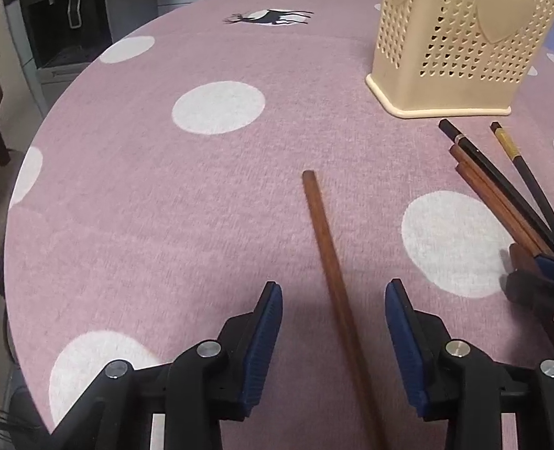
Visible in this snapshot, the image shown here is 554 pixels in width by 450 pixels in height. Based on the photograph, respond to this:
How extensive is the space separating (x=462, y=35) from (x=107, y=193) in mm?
250

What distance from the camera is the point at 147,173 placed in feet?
0.618

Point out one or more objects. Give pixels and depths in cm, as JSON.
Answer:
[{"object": "single brown wooden chopstick", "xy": [334, 274], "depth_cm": 14.5}]

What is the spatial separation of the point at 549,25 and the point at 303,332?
277 mm

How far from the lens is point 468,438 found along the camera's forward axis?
4.4cm

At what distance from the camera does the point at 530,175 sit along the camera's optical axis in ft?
0.567

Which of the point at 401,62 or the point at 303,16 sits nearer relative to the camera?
the point at 401,62

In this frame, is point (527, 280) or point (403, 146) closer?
point (527, 280)

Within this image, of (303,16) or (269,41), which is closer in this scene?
(269,41)

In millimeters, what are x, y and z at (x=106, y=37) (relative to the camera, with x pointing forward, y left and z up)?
(627, 455, 449)

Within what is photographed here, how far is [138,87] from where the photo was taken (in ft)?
0.823

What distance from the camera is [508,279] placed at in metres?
0.128

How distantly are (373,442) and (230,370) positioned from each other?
0.237ft

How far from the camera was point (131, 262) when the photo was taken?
153 mm

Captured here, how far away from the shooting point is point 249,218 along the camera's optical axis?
6.57 inches

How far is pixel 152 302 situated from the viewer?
141mm

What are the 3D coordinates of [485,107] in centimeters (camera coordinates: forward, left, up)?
(21.6, -17.2, 10.0)

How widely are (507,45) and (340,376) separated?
245 mm
